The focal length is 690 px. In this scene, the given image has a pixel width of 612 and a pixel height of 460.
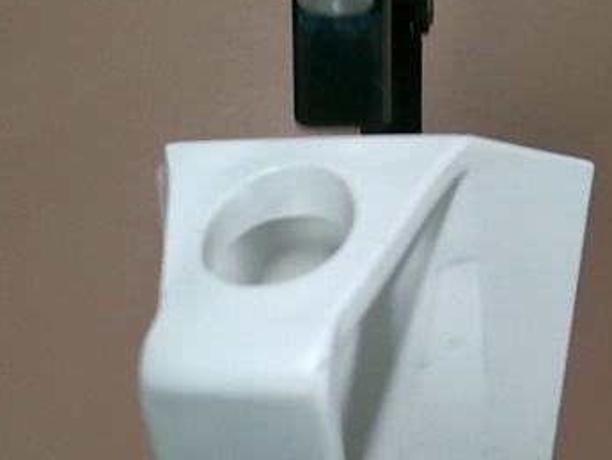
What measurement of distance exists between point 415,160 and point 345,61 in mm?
116

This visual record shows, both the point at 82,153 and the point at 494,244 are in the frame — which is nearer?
the point at 494,244

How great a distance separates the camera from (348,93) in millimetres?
220

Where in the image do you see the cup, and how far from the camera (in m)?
(375, 432), 0.114 m

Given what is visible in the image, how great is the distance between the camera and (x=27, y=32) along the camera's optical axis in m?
0.636

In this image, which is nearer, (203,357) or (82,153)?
(203,357)

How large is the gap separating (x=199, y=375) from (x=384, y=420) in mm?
39

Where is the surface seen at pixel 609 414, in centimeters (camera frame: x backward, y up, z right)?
(-51.5, -14.8, 24.4)

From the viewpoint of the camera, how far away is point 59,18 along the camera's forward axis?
64.0cm

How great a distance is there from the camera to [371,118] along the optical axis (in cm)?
22.1

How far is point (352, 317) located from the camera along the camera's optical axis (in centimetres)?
9.6

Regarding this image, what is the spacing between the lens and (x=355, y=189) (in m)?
0.107

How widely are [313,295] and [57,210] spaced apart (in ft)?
1.727

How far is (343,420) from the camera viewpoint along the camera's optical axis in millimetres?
105

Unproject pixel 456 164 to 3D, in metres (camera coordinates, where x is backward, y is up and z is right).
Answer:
(-0.110, 0.011, 0.024)

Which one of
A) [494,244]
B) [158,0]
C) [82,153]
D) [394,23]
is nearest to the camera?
[494,244]

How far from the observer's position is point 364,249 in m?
0.101
